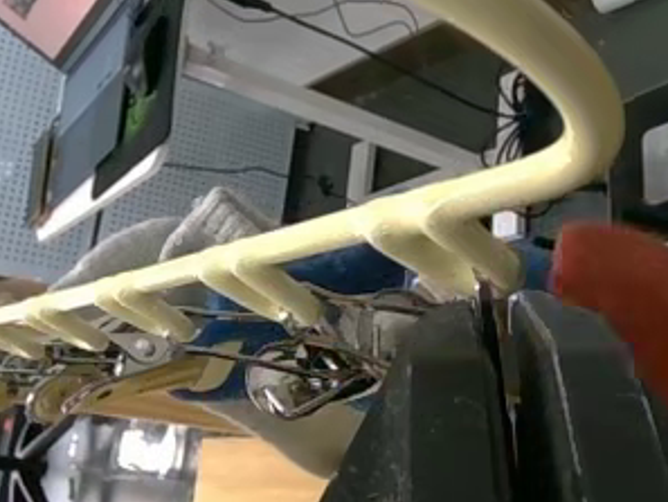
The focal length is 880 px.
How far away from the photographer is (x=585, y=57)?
80 mm

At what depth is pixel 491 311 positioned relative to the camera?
0.091 metres

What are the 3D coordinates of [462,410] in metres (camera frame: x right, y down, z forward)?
(0.011, 0.013, 0.073)

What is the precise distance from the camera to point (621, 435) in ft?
0.227

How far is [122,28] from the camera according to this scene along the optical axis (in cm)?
127.9

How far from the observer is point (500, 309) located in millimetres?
92

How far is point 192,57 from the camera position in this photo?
1162 mm

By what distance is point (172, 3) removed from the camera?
1.133m

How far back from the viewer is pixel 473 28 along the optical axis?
0.075 m

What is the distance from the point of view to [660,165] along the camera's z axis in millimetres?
1082
